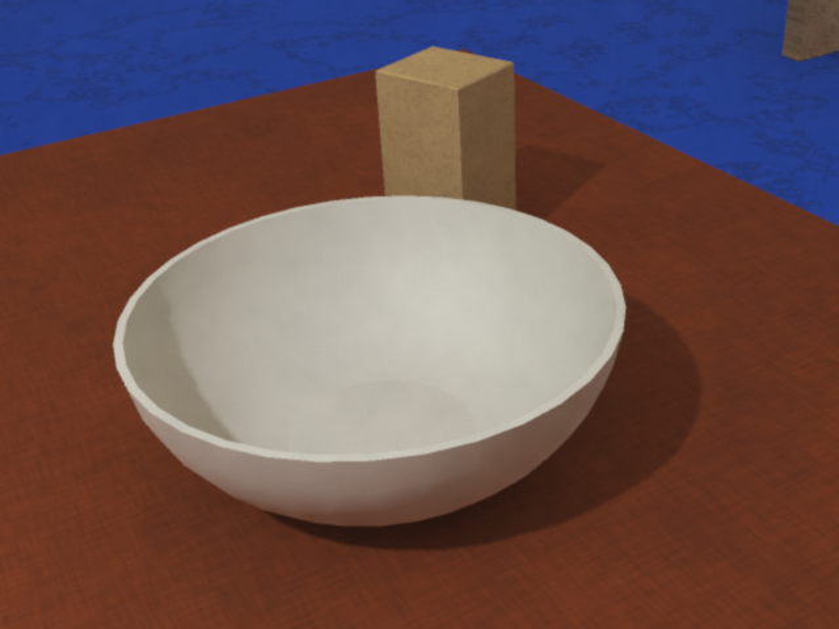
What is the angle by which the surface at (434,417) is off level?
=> Around 0 degrees
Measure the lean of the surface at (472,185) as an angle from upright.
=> Around 0 degrees
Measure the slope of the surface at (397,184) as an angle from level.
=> Around 90 degrees
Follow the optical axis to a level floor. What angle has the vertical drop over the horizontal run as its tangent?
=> Around 31 degrees
